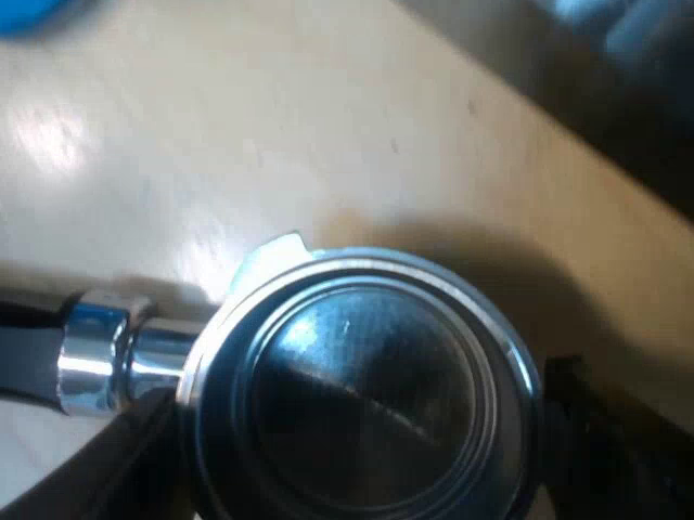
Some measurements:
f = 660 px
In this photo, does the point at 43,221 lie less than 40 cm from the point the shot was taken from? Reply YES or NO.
YES
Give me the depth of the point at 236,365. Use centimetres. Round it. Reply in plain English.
Looking through the camera, the point at 236,365 is about 12 cm away.
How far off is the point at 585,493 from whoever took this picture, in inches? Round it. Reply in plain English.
The distance between the lens and the point at 585,493 is 4 in.
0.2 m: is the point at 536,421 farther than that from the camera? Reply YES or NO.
NO
